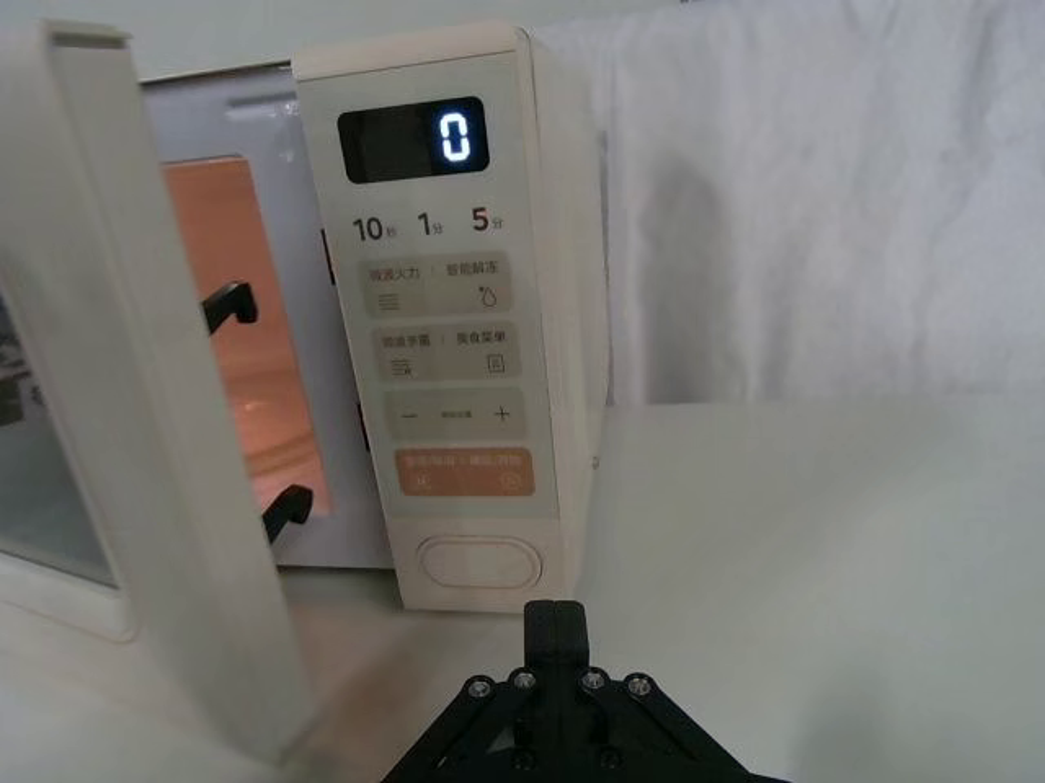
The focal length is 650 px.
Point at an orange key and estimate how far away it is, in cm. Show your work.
Location: (466, 473)
Edge pixels: (397, 472), (533, 472)
Size in the image = 533 - 397 = 136 px
Real size: about 5.8 cm
Depth = focal length * real size / size in the image = 650 * 5.8 / 136 = 27.7 cm
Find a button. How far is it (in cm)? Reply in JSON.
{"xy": [479, 561], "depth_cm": 28.8}
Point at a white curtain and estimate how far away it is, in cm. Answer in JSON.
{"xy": [817, 194], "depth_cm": 52.4}
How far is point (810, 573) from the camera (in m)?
0.323
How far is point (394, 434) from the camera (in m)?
0.268
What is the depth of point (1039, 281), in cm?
51.4
